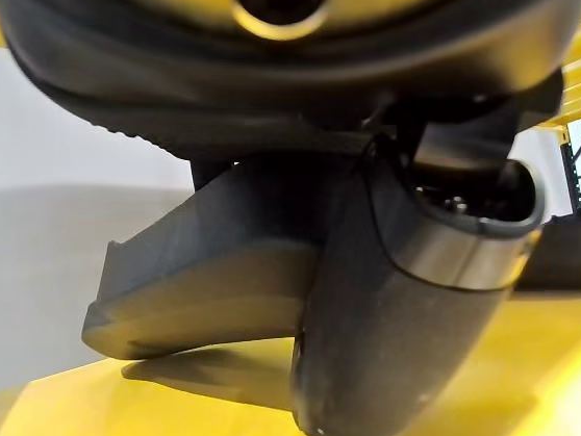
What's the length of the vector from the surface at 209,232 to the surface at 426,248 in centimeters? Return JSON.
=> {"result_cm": 6.8}
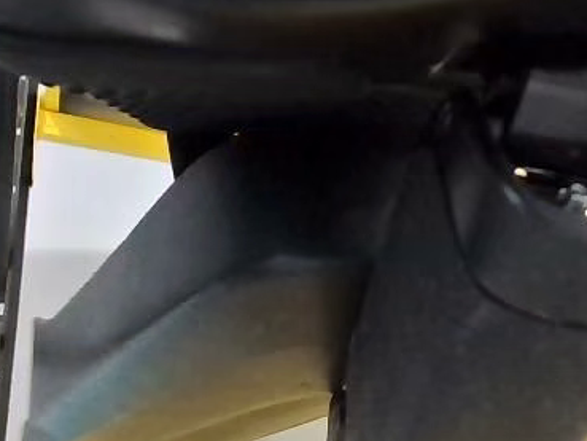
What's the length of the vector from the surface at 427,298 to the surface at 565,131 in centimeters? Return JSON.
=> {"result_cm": 3.2}
